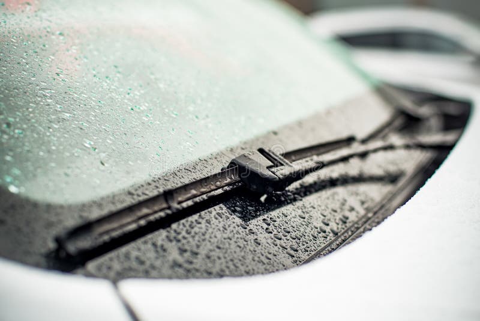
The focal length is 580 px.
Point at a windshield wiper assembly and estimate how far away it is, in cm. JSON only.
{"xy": [230, 178], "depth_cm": 68.0}
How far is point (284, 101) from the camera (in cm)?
87.8
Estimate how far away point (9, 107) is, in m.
0.65
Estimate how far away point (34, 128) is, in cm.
63.8
